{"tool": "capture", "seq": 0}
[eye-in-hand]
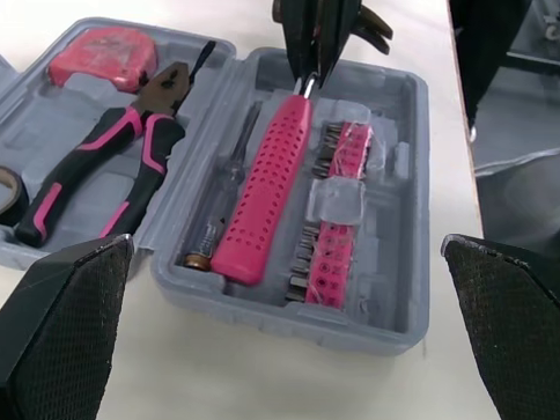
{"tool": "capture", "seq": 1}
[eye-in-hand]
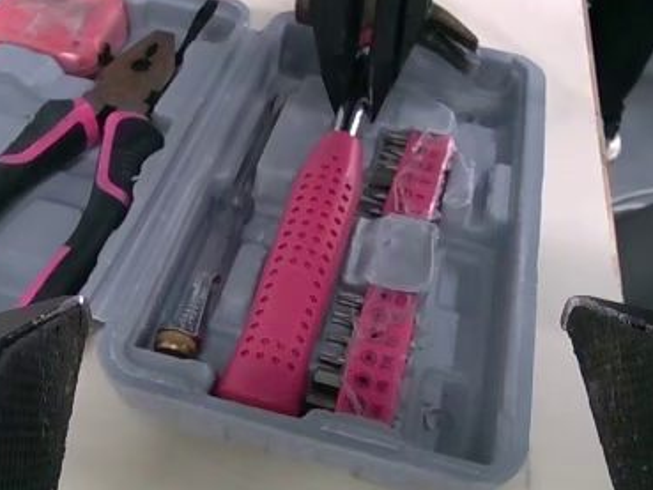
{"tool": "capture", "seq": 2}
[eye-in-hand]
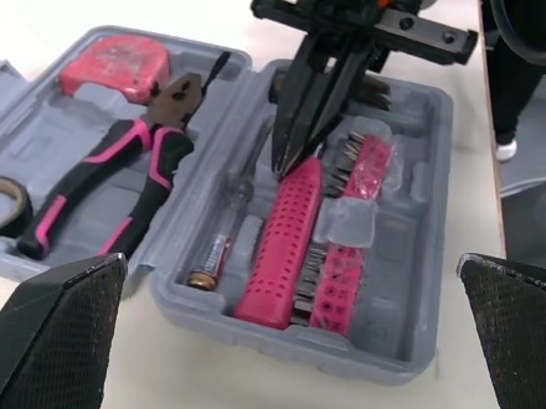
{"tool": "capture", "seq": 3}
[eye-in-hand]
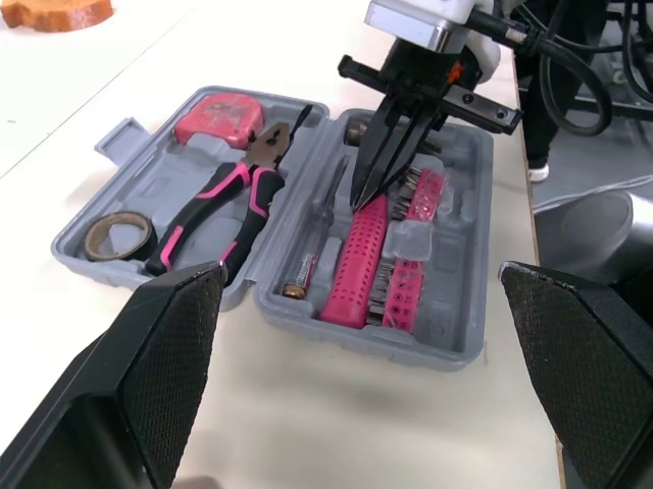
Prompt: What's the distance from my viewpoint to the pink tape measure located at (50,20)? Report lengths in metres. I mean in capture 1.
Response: Around 0.289 metres.

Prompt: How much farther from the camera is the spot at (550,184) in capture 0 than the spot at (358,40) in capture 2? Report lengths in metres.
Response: 0.124 metres.

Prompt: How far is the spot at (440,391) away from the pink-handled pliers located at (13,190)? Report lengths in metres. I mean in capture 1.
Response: Around 0.156 metres.

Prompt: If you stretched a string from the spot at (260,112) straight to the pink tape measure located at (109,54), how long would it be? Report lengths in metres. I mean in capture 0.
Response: Around 0.108 metres.

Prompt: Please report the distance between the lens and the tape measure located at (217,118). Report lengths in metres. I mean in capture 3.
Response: Around 0.318 metres.

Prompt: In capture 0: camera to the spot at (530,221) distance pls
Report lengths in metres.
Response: Around 0.370 metres.

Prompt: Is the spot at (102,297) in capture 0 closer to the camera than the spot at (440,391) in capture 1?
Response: Yes.

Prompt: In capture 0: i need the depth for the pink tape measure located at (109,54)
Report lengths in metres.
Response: Around 0.292 metres.

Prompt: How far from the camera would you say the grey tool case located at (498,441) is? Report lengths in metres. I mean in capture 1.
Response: Around 0.190 metres.

